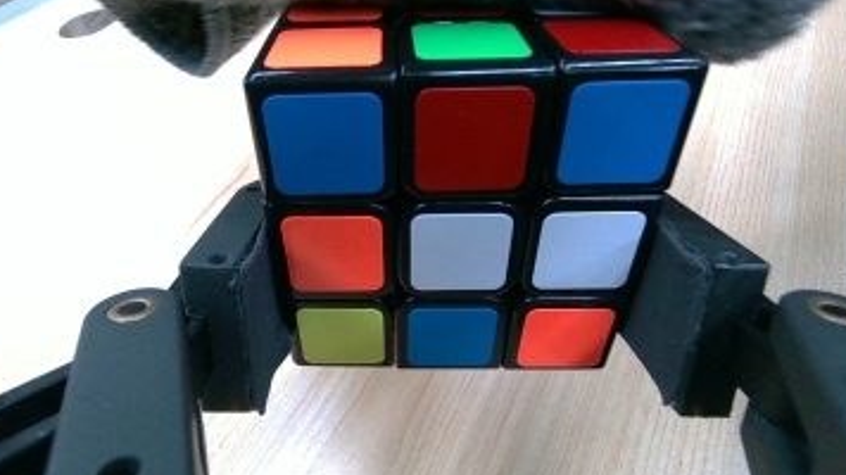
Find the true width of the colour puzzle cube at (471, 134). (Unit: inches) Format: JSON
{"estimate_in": 2.3}
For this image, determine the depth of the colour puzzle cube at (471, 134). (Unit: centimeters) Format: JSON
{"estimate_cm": 7.2}
